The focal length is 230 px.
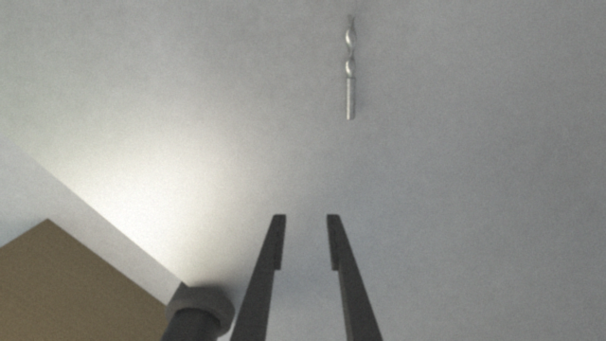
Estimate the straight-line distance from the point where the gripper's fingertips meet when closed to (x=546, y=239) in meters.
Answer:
0.279

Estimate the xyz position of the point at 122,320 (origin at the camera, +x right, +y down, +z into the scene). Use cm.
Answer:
(-94.1, 78.3, 120.1)

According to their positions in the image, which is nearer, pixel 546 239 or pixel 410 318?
pixel 546 239

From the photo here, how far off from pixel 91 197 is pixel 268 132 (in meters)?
0.209

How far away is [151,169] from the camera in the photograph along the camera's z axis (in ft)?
0.729

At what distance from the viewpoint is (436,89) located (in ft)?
0.570

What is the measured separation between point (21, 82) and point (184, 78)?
0.140 metres

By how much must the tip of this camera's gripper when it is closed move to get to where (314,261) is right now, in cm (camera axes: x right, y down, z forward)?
(1.2, 8.5, 16.2)

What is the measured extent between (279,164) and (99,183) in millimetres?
187

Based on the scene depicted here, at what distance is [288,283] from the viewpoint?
0.948 feet

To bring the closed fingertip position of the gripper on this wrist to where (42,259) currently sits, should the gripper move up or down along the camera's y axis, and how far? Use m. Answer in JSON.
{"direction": "down", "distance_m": 0.382}

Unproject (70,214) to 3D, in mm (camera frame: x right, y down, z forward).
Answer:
(-1124, 213, 1113)

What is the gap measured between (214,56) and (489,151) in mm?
234

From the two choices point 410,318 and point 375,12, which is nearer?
point 375,12

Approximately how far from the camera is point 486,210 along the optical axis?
0.221 metres

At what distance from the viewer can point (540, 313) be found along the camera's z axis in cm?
28.6

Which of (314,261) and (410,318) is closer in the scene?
(314,261)

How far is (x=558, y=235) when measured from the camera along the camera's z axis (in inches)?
9.03

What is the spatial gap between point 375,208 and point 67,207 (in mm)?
1478

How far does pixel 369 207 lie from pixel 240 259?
163 millimetres

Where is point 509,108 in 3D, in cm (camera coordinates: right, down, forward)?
(15.9, -4.8, 17.7)

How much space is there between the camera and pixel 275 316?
1.064 feet

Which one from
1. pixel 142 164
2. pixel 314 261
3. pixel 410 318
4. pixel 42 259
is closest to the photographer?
pixel 142 164

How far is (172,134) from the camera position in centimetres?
20.4

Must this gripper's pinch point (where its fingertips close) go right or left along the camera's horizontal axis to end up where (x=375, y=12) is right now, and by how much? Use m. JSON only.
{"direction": "right", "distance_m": 0.047}

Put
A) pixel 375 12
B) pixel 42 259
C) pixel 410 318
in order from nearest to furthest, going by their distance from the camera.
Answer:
pixel 375 12
pixel 410 318
pixel 42 259

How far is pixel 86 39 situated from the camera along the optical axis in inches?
6.78
